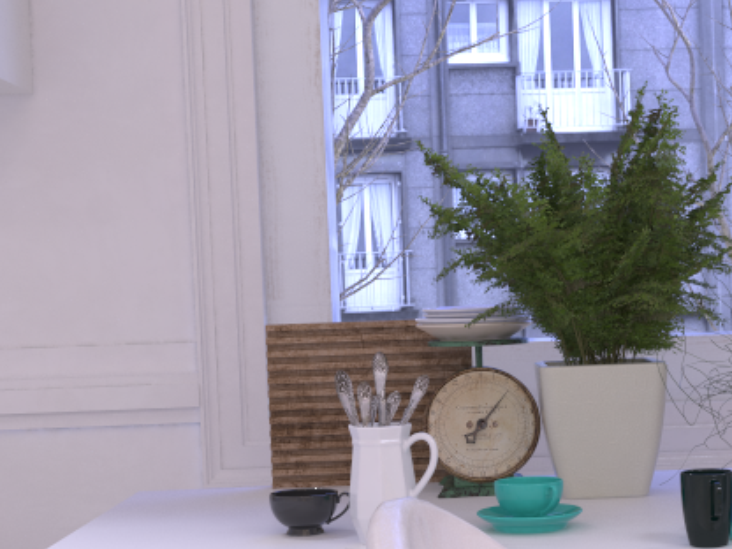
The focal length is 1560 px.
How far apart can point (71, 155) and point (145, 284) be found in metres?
0.24

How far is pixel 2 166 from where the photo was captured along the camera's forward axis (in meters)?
2.60

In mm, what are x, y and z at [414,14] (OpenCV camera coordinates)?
(186, -967, 5915)

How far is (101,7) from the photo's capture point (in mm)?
2594

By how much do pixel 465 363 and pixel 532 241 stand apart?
392 millimetres

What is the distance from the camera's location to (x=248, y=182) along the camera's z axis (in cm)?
258

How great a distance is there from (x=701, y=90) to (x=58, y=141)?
373cm

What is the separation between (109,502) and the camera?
258cm

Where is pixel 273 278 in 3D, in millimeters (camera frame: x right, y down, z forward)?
(-151, 9, 2609)

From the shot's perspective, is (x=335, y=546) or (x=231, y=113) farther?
(x=231, y=113)

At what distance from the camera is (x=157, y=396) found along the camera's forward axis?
2.56 m

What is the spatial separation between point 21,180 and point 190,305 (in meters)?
0.34

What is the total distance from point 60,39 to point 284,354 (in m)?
0.70

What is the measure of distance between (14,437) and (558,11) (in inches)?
148

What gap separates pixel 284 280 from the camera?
2608 mm

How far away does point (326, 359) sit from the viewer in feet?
7.41

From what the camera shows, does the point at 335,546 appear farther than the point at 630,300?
No

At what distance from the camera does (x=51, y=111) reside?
8.51 ft

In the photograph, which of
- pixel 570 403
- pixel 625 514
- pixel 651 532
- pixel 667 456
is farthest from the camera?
pixel 667 456

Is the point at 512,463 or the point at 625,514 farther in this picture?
the point at 512,463

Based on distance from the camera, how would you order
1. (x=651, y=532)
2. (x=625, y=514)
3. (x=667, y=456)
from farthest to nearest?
(x=667, y=456)
(x=625, y=514)
(x=651, y=532)

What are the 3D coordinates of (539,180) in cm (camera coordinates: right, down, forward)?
(22, -12, 198)

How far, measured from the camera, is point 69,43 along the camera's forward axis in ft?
8.52
